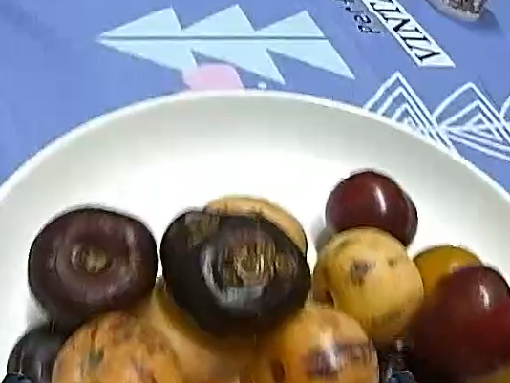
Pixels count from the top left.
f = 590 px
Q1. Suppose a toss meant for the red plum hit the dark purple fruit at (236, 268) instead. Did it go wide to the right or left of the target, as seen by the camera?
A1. left

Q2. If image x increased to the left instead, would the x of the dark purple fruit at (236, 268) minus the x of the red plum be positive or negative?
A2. positive

